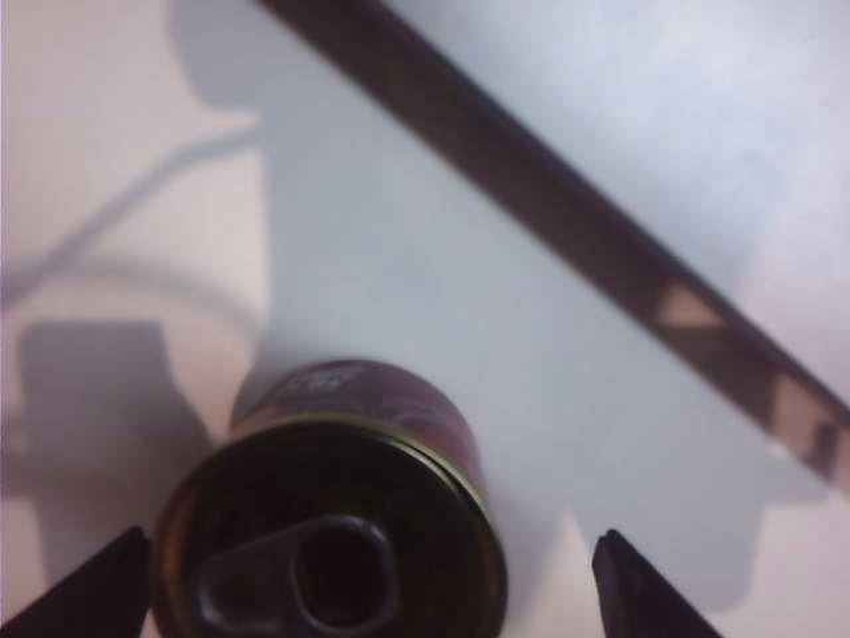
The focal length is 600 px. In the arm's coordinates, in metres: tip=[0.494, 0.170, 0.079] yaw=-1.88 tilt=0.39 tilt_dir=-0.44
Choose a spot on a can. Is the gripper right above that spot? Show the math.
Can: at (338, 519)
Spot straight below the gripper: (376, 552)
Error right in the picture ≈ -0.006 m
Error up in the picture ≈ 0.006 m
Picture right, in the arm's axes = (cos(yaw), sin(yaw)) = (cos(-1.88), sin(-1.88)) = (-0.304, -0.953)
Picture up, in the arm's axes = (-sin(yaw), cos(yaw)) = (0.953, -0.304)
Move = error right × picture right + error up × picture up = -0.006 × (-0.304, -0.953) + 0.006 × (0.953, -0.304) = (0.008, 0.004) m
Goal = tip + move = (0.494, 0.170) + (0.008, 0.004) = (0.502, 0.174) m
Distance to move = √(0.008² + 0.004²) = 0.009 m
Lined up (within 0.02 m)? 0.009 < 0.02, so yes
